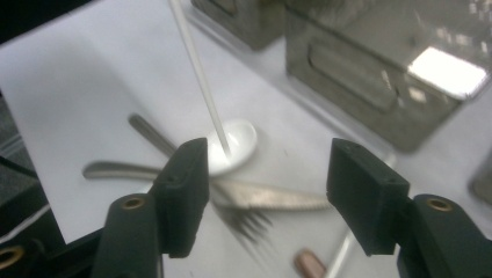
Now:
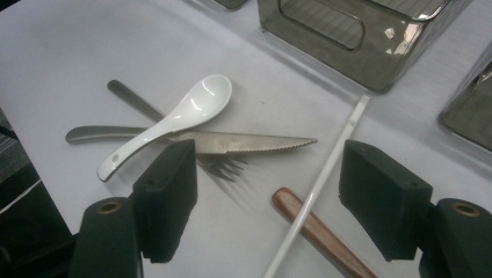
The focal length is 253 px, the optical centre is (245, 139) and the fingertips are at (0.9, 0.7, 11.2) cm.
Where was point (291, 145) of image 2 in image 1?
[315, 203]
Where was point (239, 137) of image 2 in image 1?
[262, 189]
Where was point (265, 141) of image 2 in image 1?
[288, 197]
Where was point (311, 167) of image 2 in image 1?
[335, 229]
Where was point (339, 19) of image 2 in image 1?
[366, 74]
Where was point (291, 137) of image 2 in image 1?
[315, 194]
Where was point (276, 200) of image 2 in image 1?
[298, 263]
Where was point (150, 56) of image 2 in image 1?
[172, 91]
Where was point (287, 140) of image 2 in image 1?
[310, 197]
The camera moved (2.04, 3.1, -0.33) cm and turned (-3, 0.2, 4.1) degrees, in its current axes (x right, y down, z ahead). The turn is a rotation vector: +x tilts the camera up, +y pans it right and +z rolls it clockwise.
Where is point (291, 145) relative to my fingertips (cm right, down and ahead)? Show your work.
Match in image 1: (315, 203)
Lens distortion: small
With the camera's turn undone = (315, 203) rotated by (3, -0.2, -4.1) degrees = (317, 184)
Parallax in y = 184 - 145 = 39 px
Pixels from centre = 184 - 139 = 45 px
Depth = (focal length * move down - pixels from centre * move ahead) / parallax = (253 * 3.1 - 45 * (-0.33)) / 39 = (784.3 - (-14.85)) / 39 = 799.15 / 39 = 20.5 cm
Right of the camera = (x - centre x) * depth / focal length = (291 - 245) * 20.5 / 253 = 3.7 cm
Down from the camera = (y - centre y) * depth / focal length = (145 - 139) * 20.5 / 253 = 0.5 cm
Offset = (right, down, depth) - fingertips = (3.7, 0.5, 20.5) - (0.9, 0.7, 11.2) = (2.8, -0.2, 9.3) cm
Between the fingers? no
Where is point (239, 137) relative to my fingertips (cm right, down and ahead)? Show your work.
Match in image 1: (262, 189)
Lens distortion: small
With the camera's turn undone = (262, 189) rotated by (3, -0.2, -4.1) degrees = (264, 174)
Parallax in y = 174 - 137 = 37 px
Pixels from centre = 174 - 139 = 35 px
Depth = (focal length * move down - pixels from centre * move ahead) / parallax = (253 * 3.1 - 35 * (-0.33)) / 37 = (784.3 - (-11.55)) / 37 = 795.85 / 37 = 21.5 cm
Right of the camera = (x - centre x) * depth / focal length = (239 - 245) * 21.5 / 253 = -0.5 cm
Down from the camera = (y - centre y) * depth / focal length = (137 - 139) * 21.5 / 253 = -0.2 cm
Offset = (right, down, depth) - fingertips = (-0.5, -0.2, 21.5) - (0.9, 0.7, 11.2) = (-1.4, -0.9, 10.3) cm
Between the fingers? no
